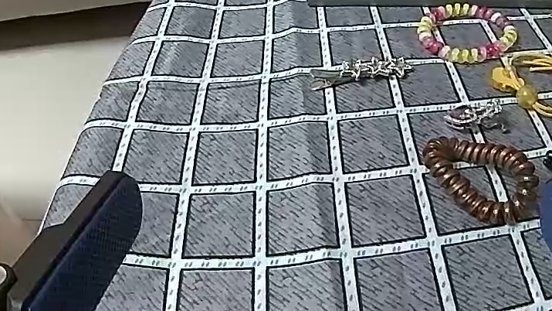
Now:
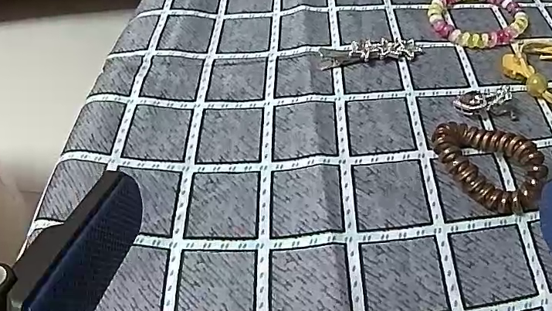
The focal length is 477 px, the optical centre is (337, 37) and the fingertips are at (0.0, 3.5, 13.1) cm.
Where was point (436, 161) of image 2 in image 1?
[427, 176]
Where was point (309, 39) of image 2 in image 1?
[301, 60]
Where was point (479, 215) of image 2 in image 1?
[472, 226]
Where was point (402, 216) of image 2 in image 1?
[395, 230]
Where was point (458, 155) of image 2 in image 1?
[450, 169]
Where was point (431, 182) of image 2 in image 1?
[424, 197]
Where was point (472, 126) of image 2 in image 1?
[462, 140]
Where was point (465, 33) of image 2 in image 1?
[454, 49]
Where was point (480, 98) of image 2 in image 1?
[470, 112]
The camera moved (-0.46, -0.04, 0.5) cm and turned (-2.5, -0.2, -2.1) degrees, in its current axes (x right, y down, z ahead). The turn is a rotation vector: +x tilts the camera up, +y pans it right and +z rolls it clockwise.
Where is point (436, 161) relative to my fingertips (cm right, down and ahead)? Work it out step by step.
Same point in image 1: (427, 176)
Lens distortion: too large to triangulate
Estimated depth ≈ 22.5 cm
Right of the camera ≈ 4.8 cm
Down from the camera ≈ 6.1 cm
Offset = (right, down, depth) - fingertips = (4.8, 6.1, 22.5) - (0.0, 3.5, 13.1) = (4.8, 2.6, 9.4) cm
Between the fingers? no
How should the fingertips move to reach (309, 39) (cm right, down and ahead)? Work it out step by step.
Same point in image 1: (301, 60)
Lens distortion: small
Corrected for the turn = (301, 60) rotated by (2.5, 0.2, 2.1) degrees = (302, 38)
Shift in x = 302 - 309 = -7 px, too small to triangulate
Estimated depth ≈ 30.0 cm
Right of the camera = (x - centre x) * depth / focal length = (309 - 337) * 30.0 / 477 = -1.8 cm
Down from the camera = (y - centre y) * depth / focal length = (39 - 37) * 30.0 / 477 = 0.1 cm
Offset = (right, down, depth) - fingertips = (-1.8, 0.1, 30.0) - (0.0, 3.5, 13.1) = (-1.8, -3.4, 16.9) cm
Between the fingers? no
